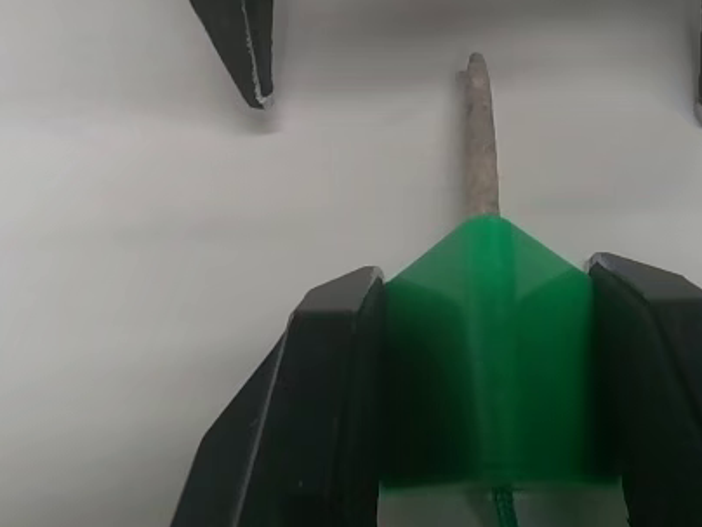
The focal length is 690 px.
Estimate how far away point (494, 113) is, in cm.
11.1
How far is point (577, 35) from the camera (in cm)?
11.6
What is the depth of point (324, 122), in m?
0.112
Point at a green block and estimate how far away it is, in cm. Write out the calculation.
Position in the image: (487, 345)
Edge pixels: (487, 216), (491, 484)
Size in the image = sqrt((491 - 487)**2 + (484 - 216)**2) = 268 px
Physical size ~ 3.1 cm
Depth = focal length * physical size / size in the image = 690 * 3.1 / 268 = 8.0 cm
